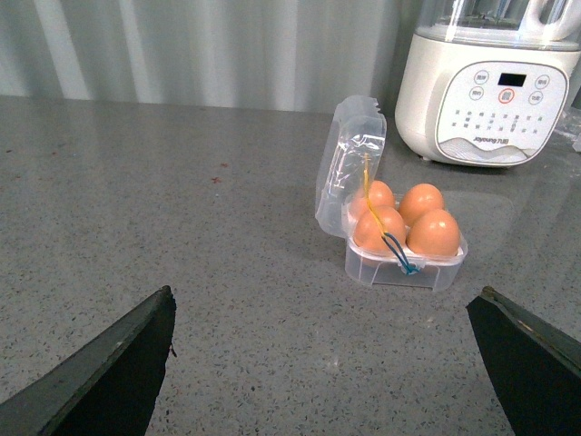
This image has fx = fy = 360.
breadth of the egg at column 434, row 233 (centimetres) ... 4.0
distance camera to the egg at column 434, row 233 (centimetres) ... 29.1
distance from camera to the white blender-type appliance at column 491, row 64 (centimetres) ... 44.4
